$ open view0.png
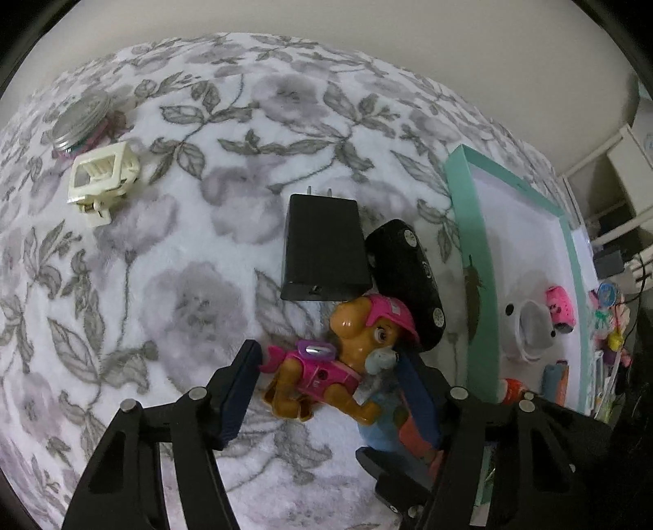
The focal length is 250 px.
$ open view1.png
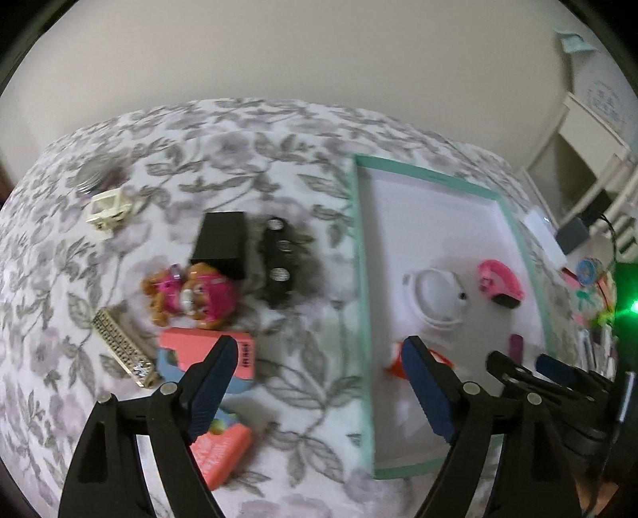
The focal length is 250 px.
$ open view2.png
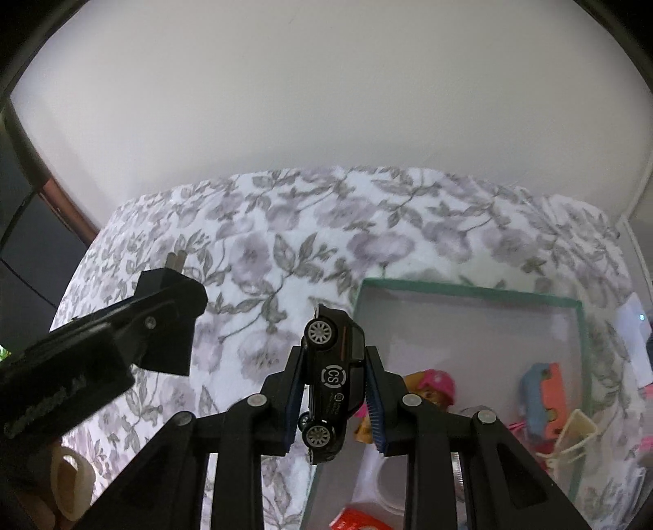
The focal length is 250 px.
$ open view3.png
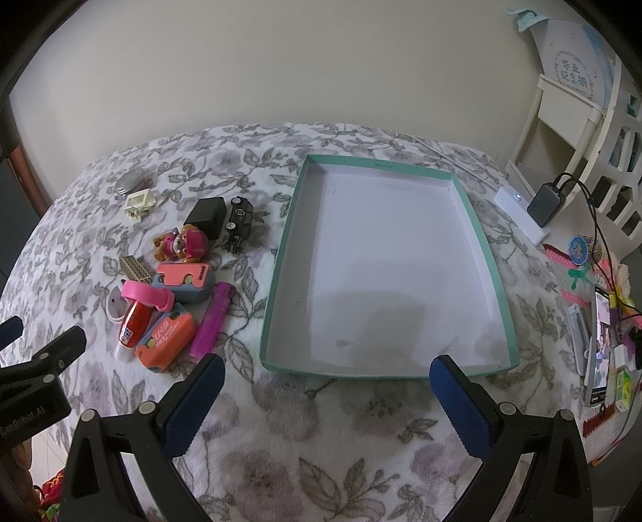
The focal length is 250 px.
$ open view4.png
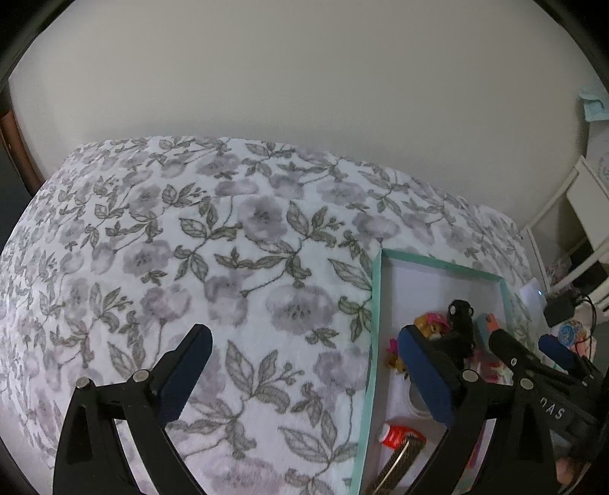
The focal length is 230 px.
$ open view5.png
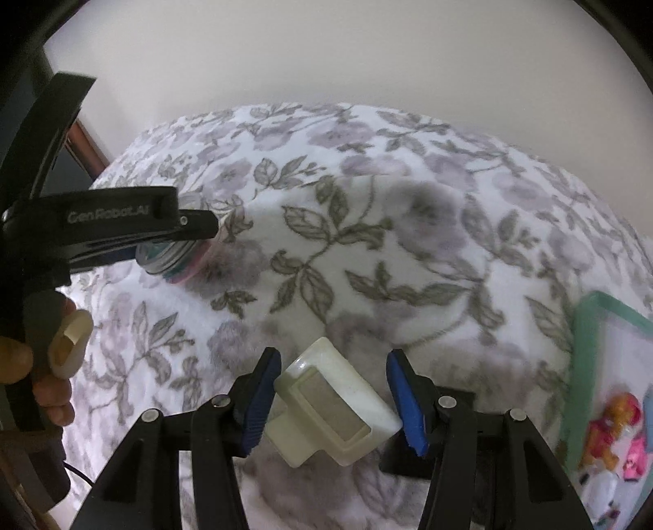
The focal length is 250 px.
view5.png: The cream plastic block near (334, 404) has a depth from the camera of 4 inches.
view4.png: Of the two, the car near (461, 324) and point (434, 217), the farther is point (434, 217).
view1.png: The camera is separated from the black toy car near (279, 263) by 7 inches.
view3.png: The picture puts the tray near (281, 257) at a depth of 9 inches.
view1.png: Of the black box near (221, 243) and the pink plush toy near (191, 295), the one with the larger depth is the black box.
